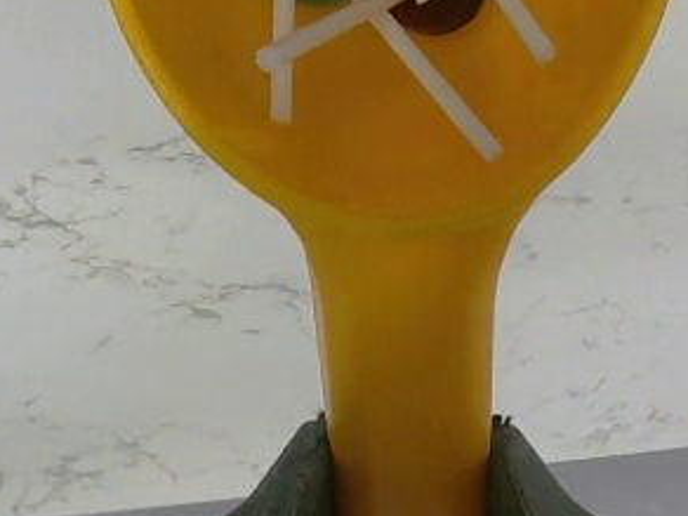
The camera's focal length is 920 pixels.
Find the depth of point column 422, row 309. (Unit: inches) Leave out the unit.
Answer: 4.2
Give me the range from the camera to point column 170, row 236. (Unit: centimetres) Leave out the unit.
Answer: 31.9
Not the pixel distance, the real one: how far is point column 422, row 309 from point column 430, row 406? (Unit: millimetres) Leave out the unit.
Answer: 15
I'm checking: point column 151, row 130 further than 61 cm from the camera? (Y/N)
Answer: N
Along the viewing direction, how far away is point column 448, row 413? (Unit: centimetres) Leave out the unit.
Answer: 11.5
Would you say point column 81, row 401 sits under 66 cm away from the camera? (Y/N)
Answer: Y
